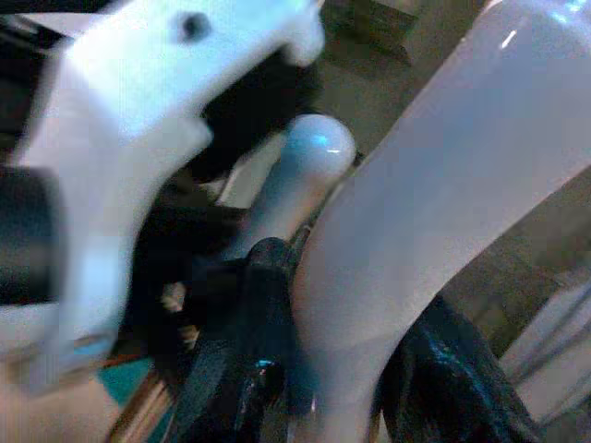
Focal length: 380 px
Query: Estimate how far from the lens the spot at column 159, row 93 is.
A: 5 inches B: 9 inches C: 18 inches D: 3 inches
Result: D
Query: From the camera, how far is the spot at column 72, row 263?
A: 3 inches B: 6 inches
Result: A
Query: If you stretched a string from the spot at column 378, row 401 straight to the spot at column 116, row 320, how long would it be?
A: 2 inches B: 4 inches C: 5 inches
Result: A
Query: what depth is the spot at column 378, row 401 at
A: 3 inches B: 2 inches
Result: A
Query: Please tell me whether the spot at column 116, row 320 or the spot at column 323, row 301 is farther from the camera.
A: the spot at column 116, row 320 B: the spot at column 323, row 301
Result: A
Query: dist the spot at column 159, row 93 to the spot at column 325, row 302?
A: 2 inches B: 1 inch
Result: A
